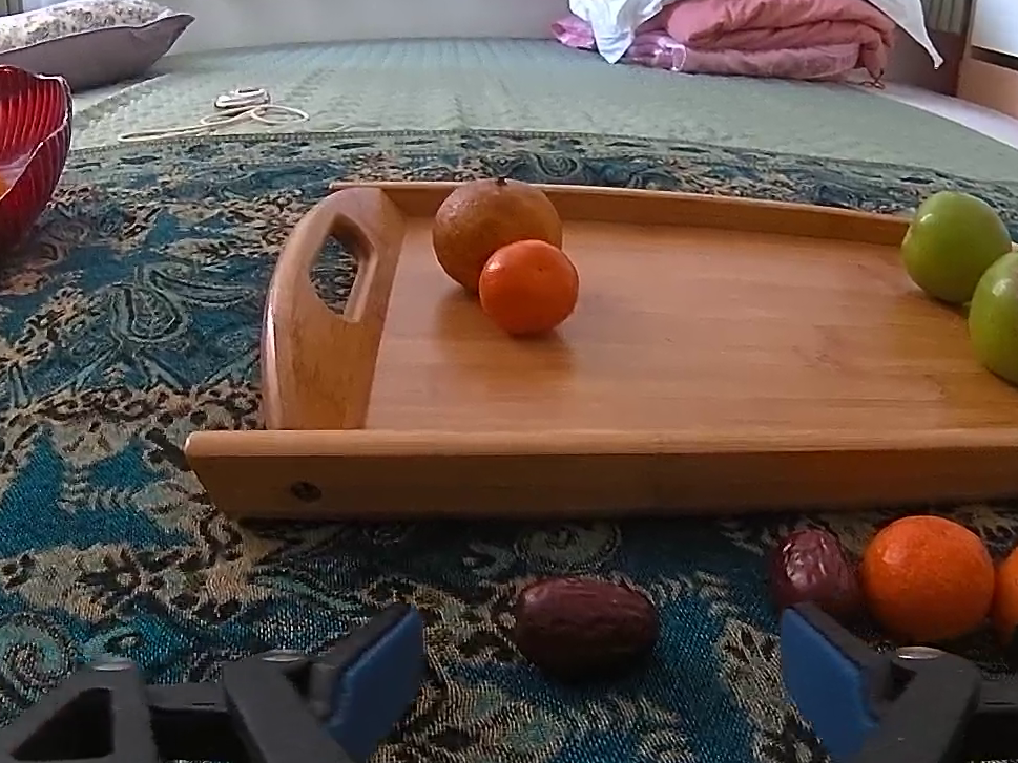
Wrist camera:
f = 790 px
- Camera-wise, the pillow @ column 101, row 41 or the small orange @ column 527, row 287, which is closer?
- The small orange.
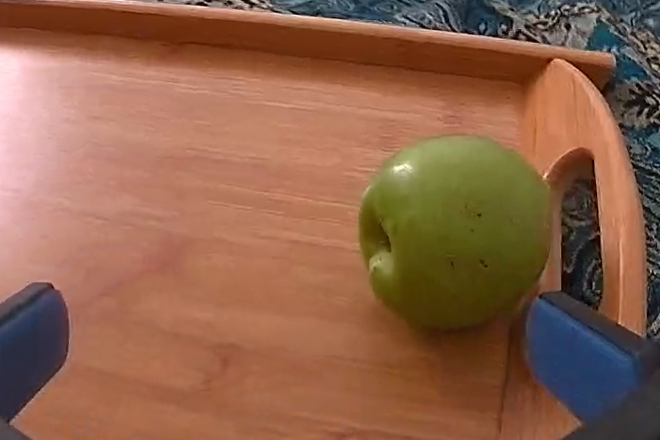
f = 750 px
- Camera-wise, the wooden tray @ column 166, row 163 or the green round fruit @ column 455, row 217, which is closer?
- The green round fruit.
